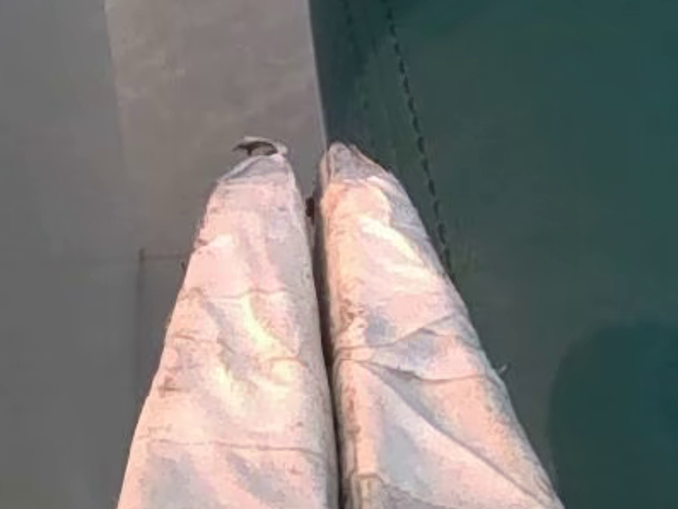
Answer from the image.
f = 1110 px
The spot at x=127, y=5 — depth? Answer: Its depth is about 1.40m.
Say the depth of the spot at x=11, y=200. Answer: Looks like 0.50m.
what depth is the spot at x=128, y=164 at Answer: It's 1.19m away.
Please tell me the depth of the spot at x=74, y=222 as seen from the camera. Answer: Somewhere near 0.70m.
